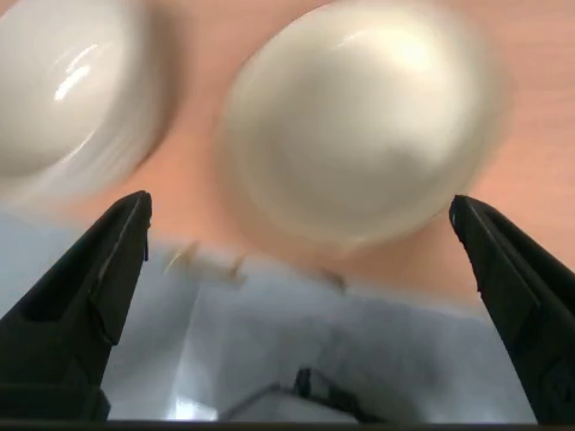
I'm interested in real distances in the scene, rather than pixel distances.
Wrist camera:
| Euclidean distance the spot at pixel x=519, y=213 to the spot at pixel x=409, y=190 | 56 mm |
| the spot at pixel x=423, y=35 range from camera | 222 mm |
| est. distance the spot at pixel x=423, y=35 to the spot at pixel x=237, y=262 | 172 mm |
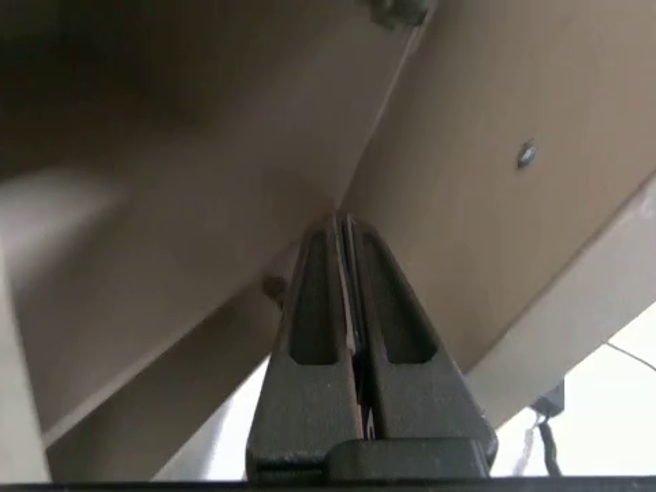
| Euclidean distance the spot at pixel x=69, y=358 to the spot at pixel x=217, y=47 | 371 mm |
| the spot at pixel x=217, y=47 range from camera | 500 mm |
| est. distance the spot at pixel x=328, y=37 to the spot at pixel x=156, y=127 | 226 mm |
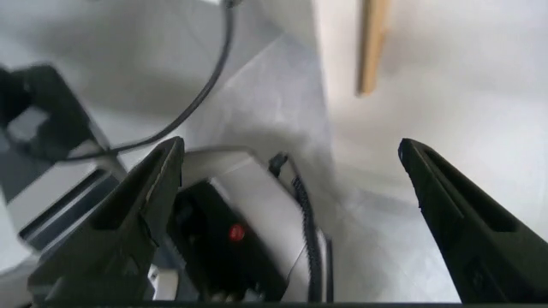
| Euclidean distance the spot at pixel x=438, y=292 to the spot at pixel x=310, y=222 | 326 mm |
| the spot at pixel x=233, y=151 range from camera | 835 mm |
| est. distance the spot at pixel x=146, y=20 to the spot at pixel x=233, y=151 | 398 mm |
